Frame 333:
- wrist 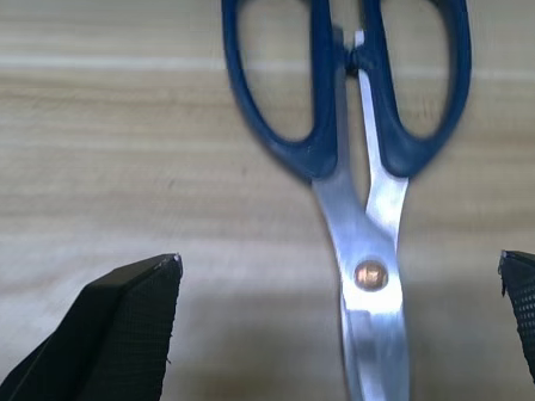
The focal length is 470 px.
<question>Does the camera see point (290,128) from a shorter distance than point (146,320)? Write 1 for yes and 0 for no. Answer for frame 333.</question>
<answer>0</answer>
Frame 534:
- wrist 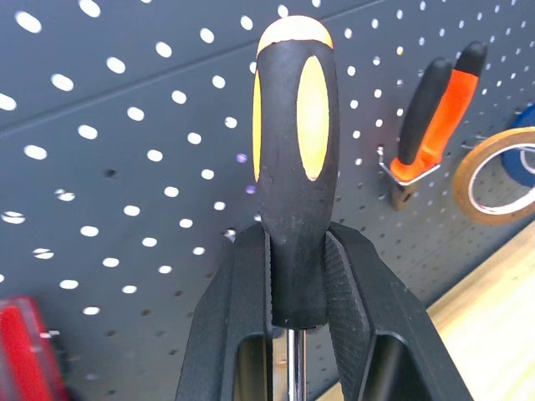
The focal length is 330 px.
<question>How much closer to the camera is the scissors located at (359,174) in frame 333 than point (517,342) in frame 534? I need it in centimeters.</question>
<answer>22.6 cm.</answer>
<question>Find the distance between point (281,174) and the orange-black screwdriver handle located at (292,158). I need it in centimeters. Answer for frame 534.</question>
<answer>0.5 cm.</answer>
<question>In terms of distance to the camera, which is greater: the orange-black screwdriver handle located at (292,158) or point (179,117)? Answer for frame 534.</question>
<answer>Point (179,117).</answer>
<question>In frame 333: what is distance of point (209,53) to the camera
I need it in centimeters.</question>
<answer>16.5 cm.</answer>
